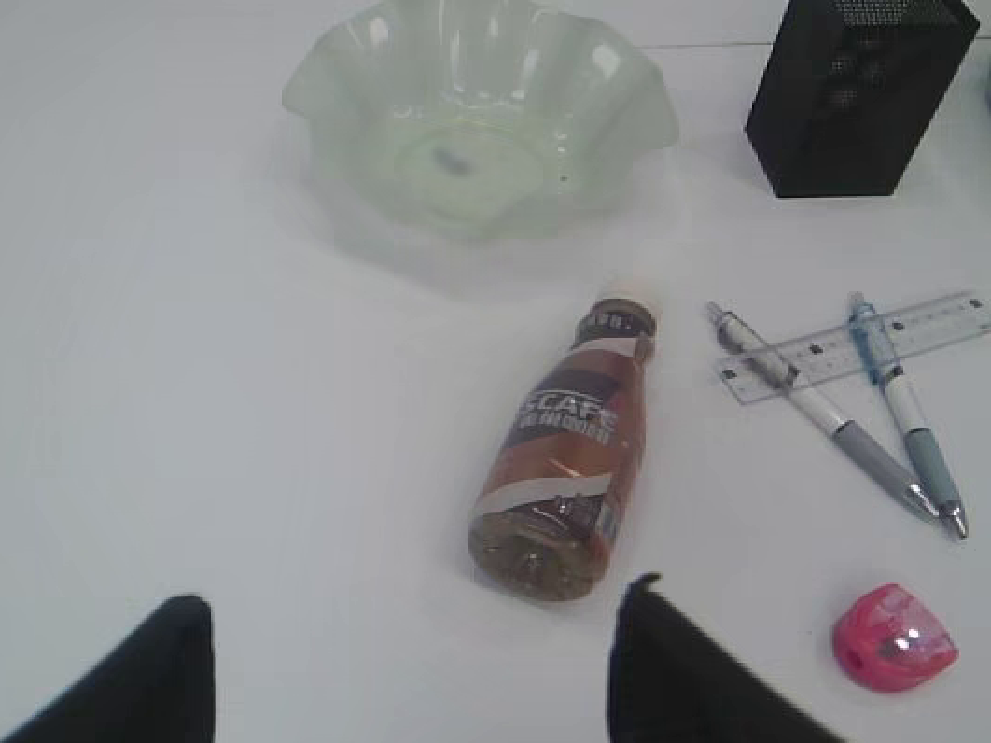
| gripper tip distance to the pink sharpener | 31.5 cm |
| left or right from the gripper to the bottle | right |
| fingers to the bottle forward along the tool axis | 21.8 cm |
